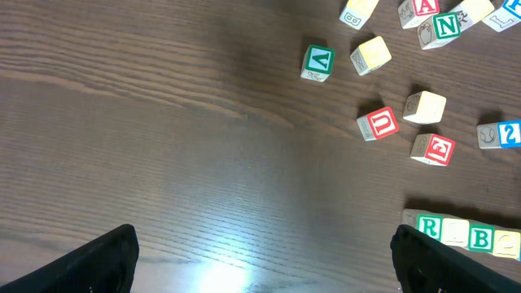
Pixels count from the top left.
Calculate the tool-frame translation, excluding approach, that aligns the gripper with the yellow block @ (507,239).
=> right by 27.8 centimeters; down by 15.3 centimeters
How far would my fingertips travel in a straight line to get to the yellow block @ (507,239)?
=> 35.1 centimeters
